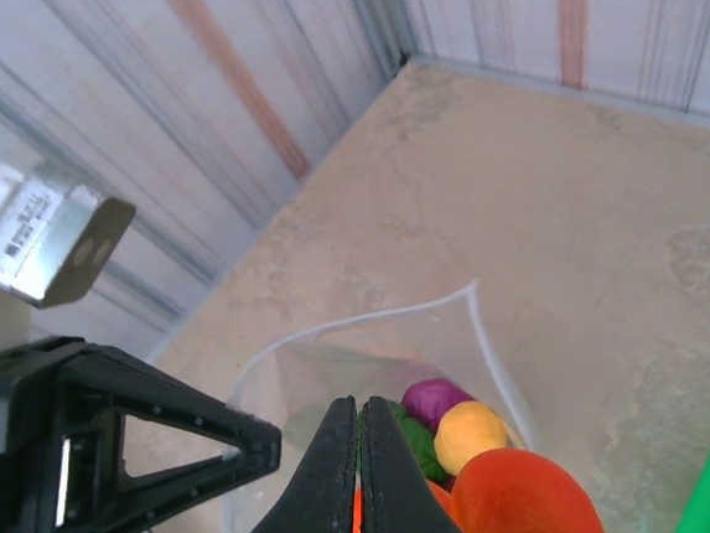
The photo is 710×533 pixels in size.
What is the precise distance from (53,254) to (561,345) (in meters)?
0.44

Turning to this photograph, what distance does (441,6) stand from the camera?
27.25 inches

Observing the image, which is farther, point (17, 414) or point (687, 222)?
point (687, 222)

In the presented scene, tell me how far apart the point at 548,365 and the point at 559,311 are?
2.22 inches

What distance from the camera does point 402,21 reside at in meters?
0.76

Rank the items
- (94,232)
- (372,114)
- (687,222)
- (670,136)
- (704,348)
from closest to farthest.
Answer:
(94,232) → (704,348) → (687,222) → (670,136) → (372,114)

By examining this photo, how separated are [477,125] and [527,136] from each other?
0.230 feet

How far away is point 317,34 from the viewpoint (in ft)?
2.31

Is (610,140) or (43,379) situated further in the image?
(610,140)

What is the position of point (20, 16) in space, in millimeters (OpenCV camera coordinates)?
(-320, -239, 459)

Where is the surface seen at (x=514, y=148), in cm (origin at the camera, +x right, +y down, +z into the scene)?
(20.0, -14.8, 60.7)

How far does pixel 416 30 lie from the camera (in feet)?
2.50

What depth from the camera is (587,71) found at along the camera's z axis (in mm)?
613

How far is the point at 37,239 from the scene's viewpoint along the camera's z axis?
0.488 ft

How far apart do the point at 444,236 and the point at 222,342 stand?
30.9 cm

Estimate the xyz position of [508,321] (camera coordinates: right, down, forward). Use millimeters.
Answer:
(157, 56, 500)

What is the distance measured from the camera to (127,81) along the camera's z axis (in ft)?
1.80

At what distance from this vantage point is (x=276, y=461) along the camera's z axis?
18.5cm

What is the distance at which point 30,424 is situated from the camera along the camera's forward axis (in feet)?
0.47

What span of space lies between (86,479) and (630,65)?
657mm

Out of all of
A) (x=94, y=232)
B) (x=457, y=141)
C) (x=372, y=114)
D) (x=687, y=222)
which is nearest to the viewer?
(x=94, y=232)

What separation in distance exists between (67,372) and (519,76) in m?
0.69

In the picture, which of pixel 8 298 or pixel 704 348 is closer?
pixel 8 298
